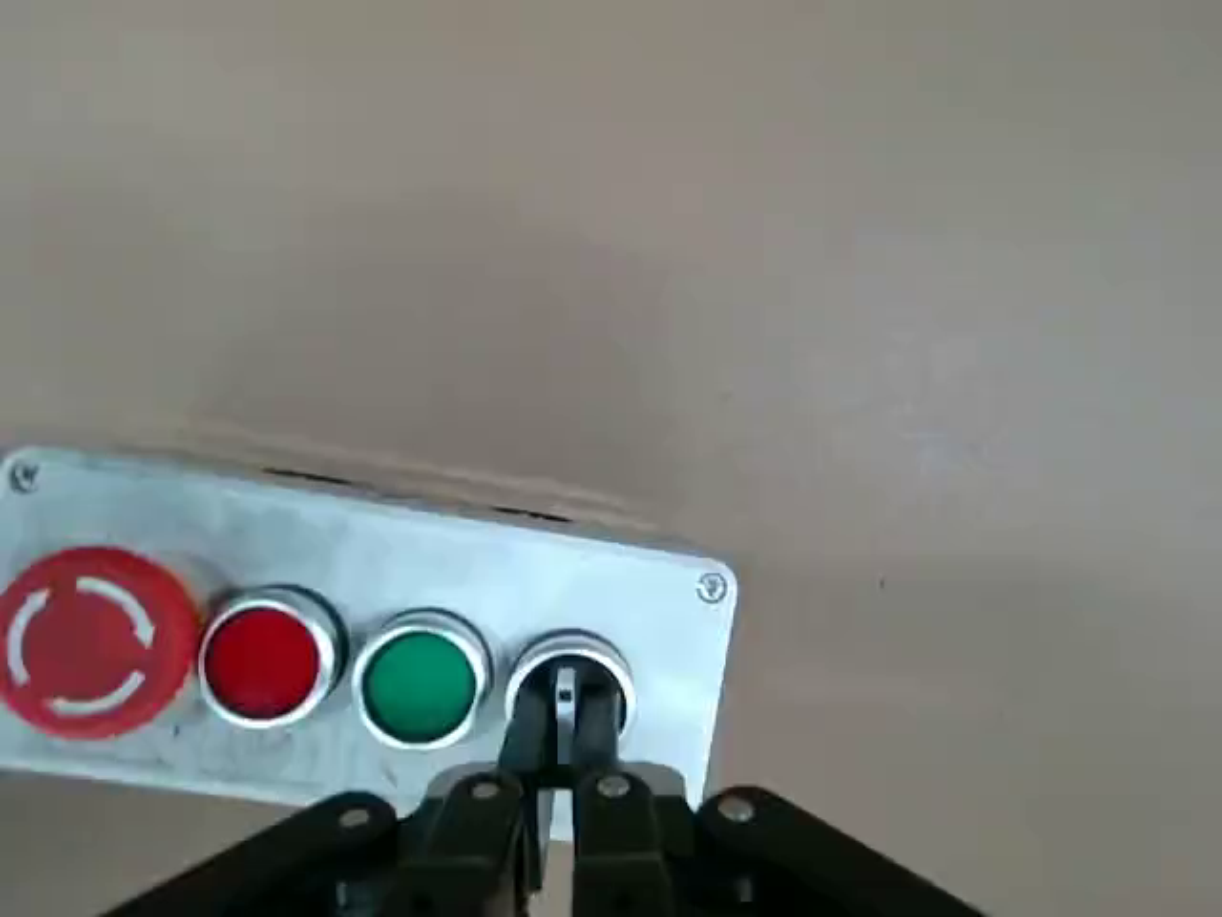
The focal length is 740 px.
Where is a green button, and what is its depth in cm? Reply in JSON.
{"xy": [417, 686], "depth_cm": 15.6}
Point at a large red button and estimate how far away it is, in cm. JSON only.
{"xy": [100, 625], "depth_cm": 14.5}
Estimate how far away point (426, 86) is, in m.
0.231
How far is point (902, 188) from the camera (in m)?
0.242
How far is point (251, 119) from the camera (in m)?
0.227
